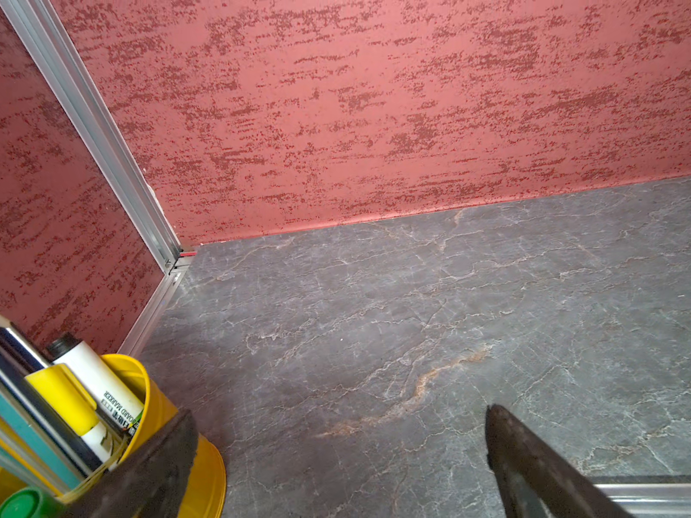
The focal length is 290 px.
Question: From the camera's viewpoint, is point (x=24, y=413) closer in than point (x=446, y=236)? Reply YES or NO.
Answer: YES.

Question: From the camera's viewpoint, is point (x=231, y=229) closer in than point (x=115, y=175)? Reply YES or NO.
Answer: NO.

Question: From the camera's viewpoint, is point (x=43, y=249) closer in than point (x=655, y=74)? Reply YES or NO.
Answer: YES.

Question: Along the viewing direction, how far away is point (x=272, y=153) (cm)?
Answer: It's about 43.6 cm away.

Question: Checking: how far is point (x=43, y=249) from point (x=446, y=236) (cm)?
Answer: About 49.6 cm.

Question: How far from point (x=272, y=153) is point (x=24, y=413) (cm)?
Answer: Approximately 37.1 cm.

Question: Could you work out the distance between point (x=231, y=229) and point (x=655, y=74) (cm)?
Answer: I get 65.9 cm.

